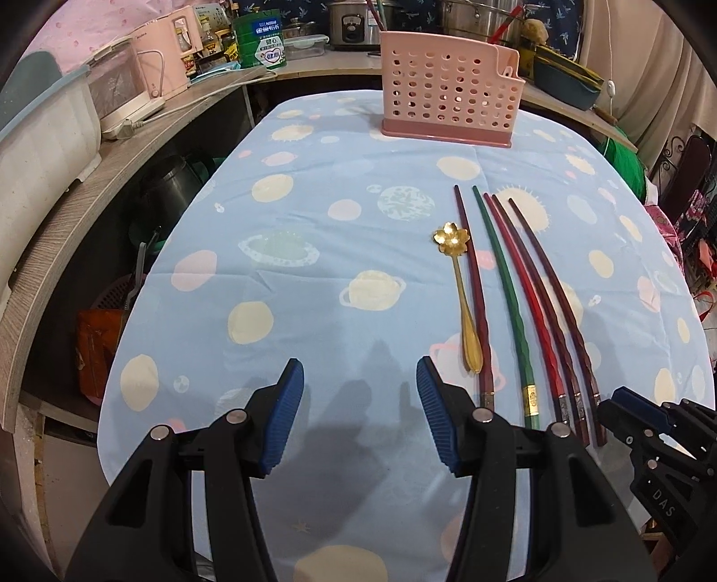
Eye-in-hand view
The camera sees the point at 371,58 at a depth of 545 millimetres.
Measured from the camera, the point at 124,247 is 498 millimetres away.
Going straight from the point at 442,194 to the point at 371,58 covers 611 millimetres.
From where the picture was taken, the point at 222,245 is about 224 millimetres away.
As far as I can tell, the point at 442,194 is 248 millimetres from the camera.
Checking the point at 243,80 against the point at 449,401, the farther from the camera turns out to be the point at 243,80.
